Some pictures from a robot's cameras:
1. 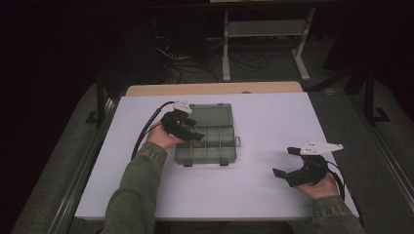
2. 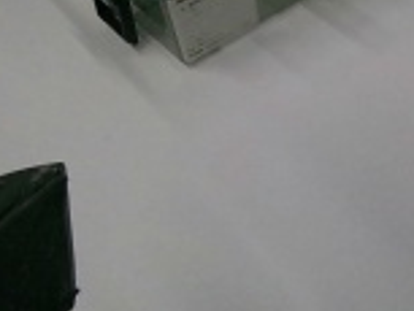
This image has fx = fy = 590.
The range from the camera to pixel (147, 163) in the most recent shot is 203 mm.
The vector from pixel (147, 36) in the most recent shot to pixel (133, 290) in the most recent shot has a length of 114 mm.
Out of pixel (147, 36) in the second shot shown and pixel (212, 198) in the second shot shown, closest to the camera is pixel (212, 198) in the second shot shown.
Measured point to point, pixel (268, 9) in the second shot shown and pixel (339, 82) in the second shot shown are 47 mm apart.
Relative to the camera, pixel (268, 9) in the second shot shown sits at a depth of 233 mm.
